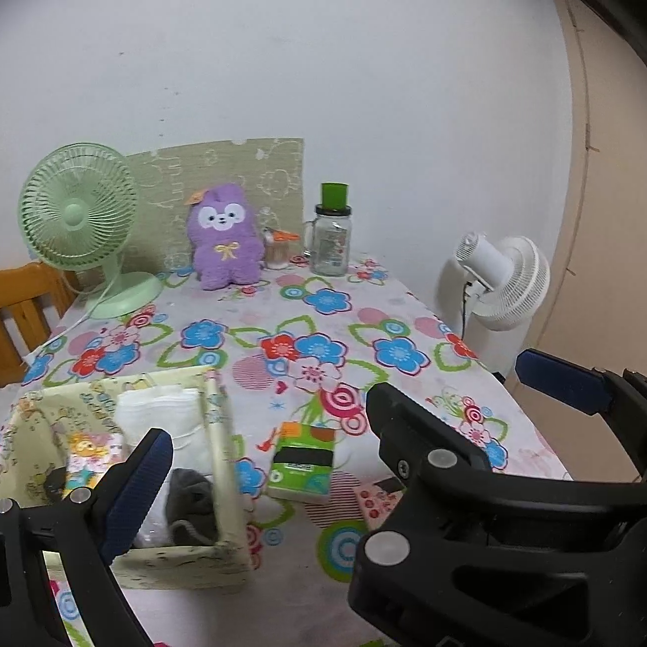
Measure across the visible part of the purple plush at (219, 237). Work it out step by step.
Physical size ≈ 14.0 cm
Edges: (190, 243), (260, 230)
Apparent size = √((260 - 190)² + (243 - 230)²) = 71 px
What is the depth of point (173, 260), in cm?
66.3
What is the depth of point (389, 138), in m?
0.580
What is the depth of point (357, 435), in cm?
30.4
